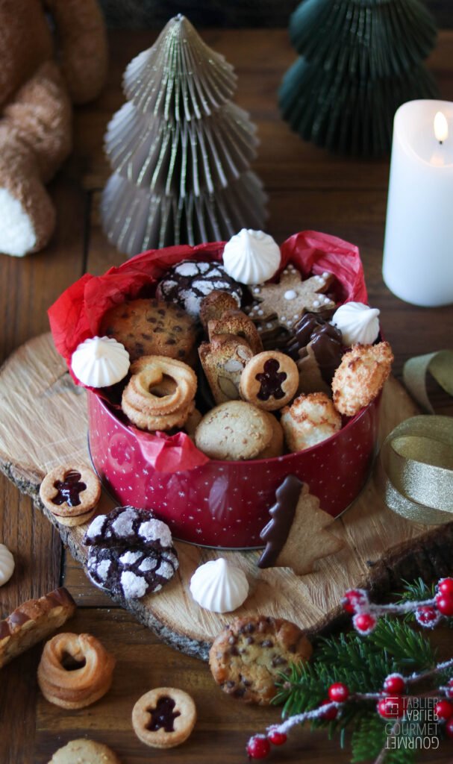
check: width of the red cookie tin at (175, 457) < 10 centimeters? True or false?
false
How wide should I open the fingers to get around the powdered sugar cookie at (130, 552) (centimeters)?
It measures about 6.1 centimeters.
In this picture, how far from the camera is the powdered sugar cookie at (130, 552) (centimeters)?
Looks like 98.3 centimeters.
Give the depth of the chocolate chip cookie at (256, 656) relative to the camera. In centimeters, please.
That's 94.9 centimeters.
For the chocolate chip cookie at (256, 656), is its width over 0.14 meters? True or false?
false
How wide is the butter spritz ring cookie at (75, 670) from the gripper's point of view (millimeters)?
Best guess: 48 millimeters.
